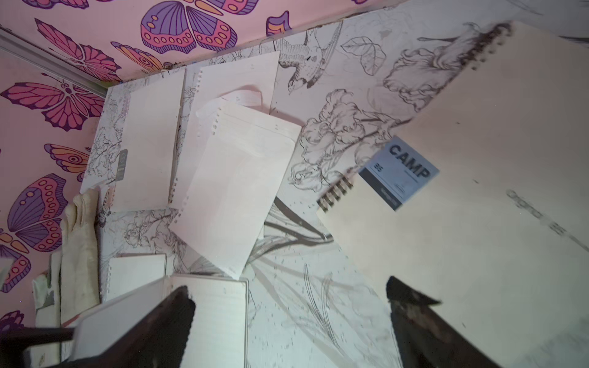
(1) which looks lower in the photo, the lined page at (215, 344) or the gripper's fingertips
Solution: the lined page at (215, 344)
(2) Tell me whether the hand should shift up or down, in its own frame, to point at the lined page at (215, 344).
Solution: down
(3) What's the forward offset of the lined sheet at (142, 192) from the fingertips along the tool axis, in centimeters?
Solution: 28.0
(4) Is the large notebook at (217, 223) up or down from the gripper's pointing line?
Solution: down
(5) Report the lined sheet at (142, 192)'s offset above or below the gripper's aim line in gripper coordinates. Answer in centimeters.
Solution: 10.8 down
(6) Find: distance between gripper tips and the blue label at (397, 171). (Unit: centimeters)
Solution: 17.9
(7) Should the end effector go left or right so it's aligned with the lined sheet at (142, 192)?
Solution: left
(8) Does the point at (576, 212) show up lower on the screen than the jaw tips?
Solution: no
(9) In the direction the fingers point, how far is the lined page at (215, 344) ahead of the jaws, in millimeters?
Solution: 93
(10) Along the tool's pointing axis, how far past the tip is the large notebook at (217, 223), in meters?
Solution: 0.190
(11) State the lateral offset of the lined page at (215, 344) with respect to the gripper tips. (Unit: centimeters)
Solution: 9.9 left
